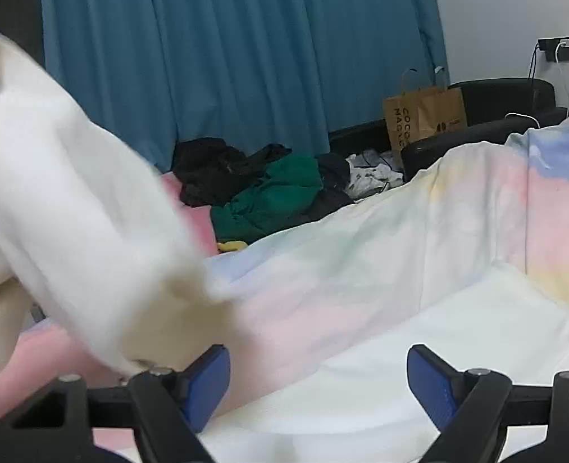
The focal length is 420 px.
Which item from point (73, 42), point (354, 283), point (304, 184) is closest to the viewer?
point (354, 283)

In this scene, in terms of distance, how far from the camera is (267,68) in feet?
4.787

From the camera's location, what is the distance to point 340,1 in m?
1.457

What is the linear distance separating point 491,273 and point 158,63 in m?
1.380

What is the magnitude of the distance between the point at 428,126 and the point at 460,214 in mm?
1011

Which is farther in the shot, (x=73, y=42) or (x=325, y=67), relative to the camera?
(x=325, y=67)

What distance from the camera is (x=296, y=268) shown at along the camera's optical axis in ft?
1.277

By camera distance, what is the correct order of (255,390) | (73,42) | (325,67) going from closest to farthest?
(255,390), (73,42), (325,67)

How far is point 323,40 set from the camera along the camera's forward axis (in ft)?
4.883

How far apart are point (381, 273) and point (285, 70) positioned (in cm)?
130.8

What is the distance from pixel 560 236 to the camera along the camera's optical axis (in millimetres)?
325

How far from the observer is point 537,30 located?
3.801ft

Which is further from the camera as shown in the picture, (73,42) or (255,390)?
(73,42)

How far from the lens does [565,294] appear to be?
0.852ft

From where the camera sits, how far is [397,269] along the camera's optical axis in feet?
1.150

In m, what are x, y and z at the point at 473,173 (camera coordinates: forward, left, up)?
(0.479, -0.233, 0.075)

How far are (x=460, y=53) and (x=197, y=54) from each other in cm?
107.9

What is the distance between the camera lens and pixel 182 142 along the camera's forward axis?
1.343 meters

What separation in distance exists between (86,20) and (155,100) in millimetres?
416

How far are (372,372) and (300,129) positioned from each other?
139.4cm

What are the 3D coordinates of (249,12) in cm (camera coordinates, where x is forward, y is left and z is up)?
(137.9, 14.0, 79.8)

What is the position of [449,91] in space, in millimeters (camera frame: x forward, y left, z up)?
(1303, -556, 490)

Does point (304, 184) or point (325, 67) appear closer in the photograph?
point (304, 184)
